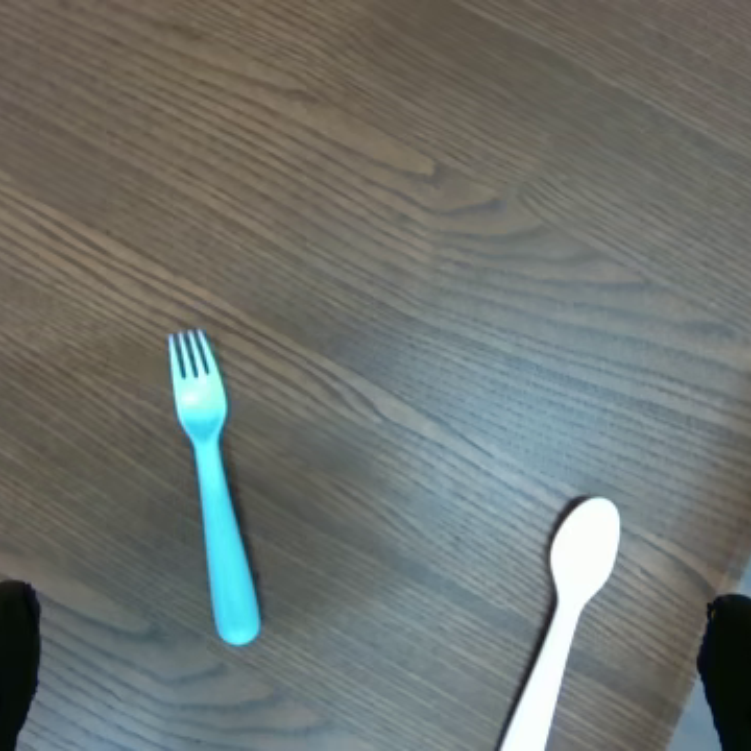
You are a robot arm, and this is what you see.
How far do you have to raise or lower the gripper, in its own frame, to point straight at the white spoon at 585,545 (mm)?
down by 158
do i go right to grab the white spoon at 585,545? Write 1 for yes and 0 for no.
1
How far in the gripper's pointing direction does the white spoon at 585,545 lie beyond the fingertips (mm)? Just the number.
203
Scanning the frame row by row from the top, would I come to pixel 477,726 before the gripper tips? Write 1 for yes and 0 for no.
0
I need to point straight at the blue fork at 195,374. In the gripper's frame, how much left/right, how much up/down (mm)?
left by 92, down by 78
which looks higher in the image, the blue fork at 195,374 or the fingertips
the blue fork at 195,374
